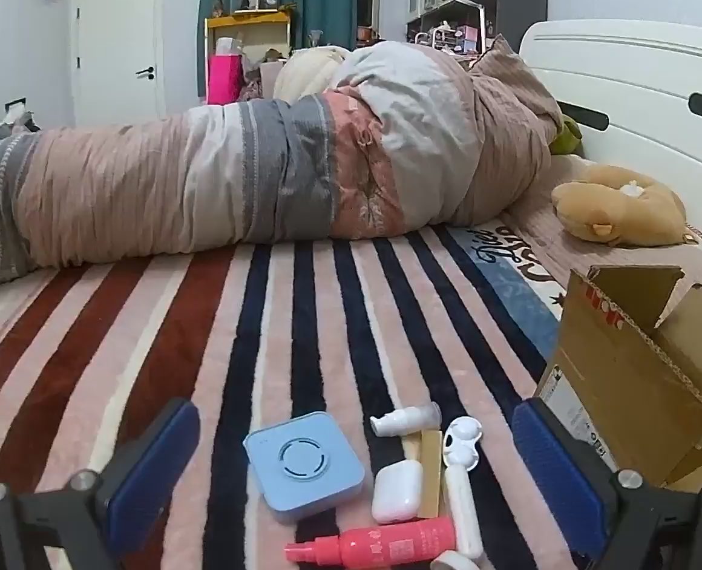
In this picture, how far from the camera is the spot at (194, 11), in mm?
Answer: 2153
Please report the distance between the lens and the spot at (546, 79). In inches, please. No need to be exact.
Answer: 43
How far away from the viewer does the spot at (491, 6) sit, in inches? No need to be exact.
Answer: 51
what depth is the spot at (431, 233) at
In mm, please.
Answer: 715
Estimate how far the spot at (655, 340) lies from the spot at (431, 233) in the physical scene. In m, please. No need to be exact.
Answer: 0.49
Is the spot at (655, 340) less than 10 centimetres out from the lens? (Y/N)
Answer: N
